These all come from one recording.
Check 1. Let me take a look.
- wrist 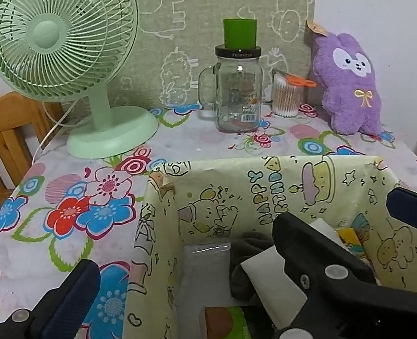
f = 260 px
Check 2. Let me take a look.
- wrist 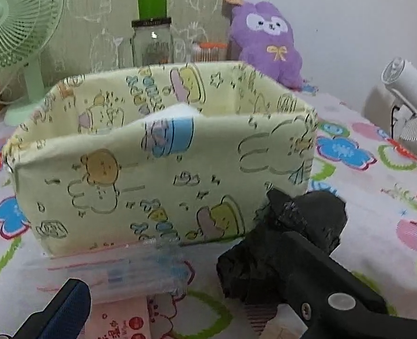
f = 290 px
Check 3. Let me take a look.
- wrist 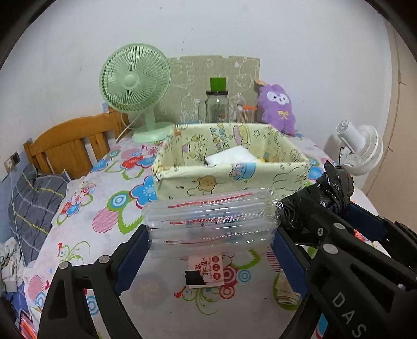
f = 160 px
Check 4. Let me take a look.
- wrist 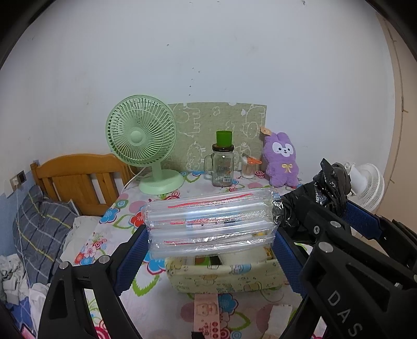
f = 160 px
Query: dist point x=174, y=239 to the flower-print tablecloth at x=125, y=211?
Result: Around 40.5cm.
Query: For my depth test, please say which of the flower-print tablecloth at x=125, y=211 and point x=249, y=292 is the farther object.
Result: The flower-print tablecloth at x=125, y=211.
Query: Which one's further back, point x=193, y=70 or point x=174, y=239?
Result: Point x=193, y=70.
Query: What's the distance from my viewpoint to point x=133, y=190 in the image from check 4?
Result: Around 54.1cm.
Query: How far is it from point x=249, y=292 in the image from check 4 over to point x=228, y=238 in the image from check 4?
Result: Around 20.3cm.
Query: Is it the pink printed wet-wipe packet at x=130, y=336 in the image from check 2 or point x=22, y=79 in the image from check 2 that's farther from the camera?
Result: Point x=22, y=79 in the image from check 2.
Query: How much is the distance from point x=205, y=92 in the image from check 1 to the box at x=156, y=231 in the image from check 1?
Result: Around 41.3cm.
